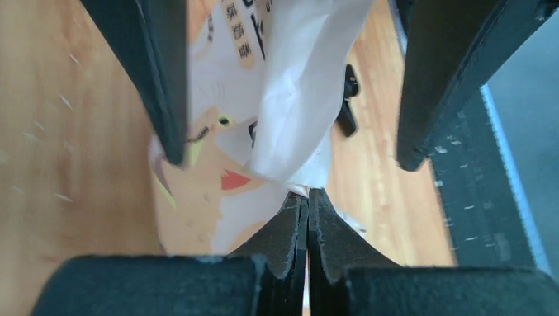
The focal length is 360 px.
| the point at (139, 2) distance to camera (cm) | 9.2 |
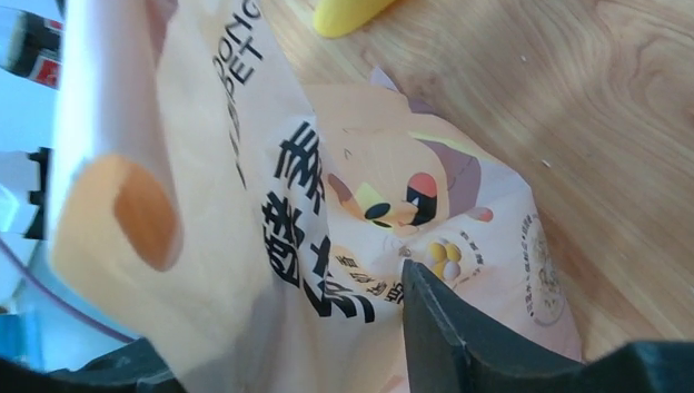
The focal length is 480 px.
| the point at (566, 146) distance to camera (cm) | 27.5 |
